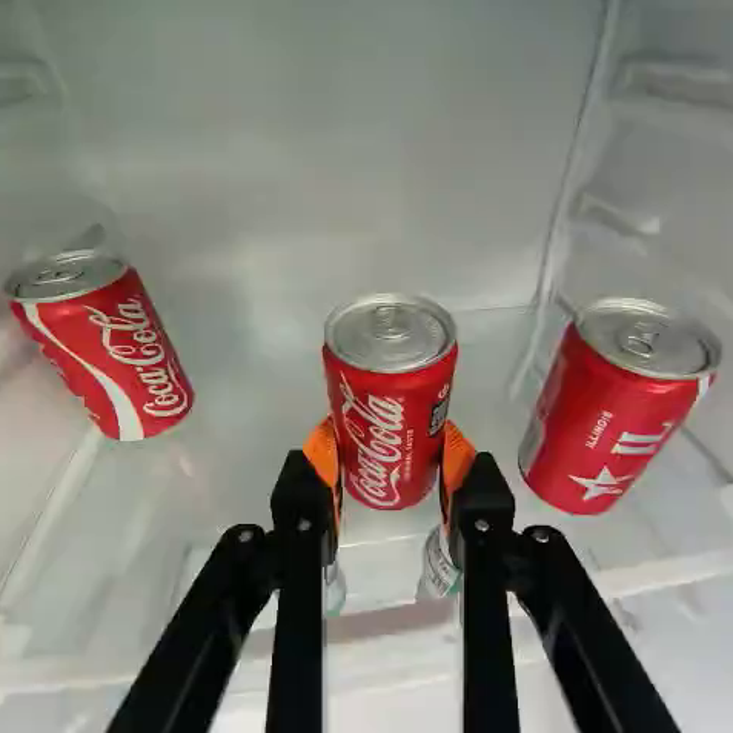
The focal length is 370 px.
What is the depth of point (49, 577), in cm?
18.7
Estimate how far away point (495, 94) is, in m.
0.260
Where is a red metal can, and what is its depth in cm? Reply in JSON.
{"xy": [80, 301], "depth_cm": 17.2}
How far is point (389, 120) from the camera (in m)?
0.261
